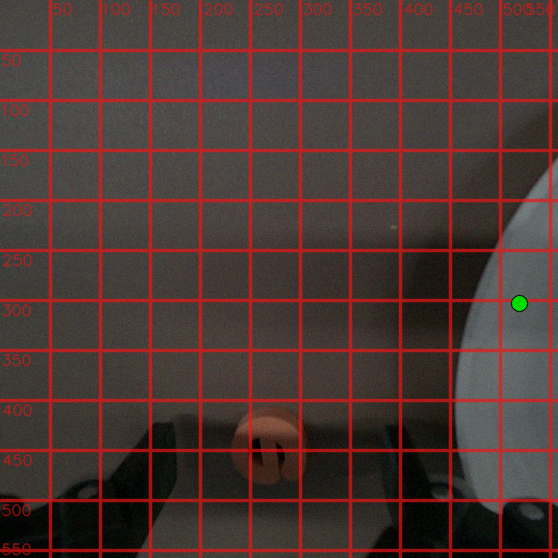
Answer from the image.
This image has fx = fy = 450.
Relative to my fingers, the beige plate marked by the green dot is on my right.
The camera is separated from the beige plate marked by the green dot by 14.0 cm.
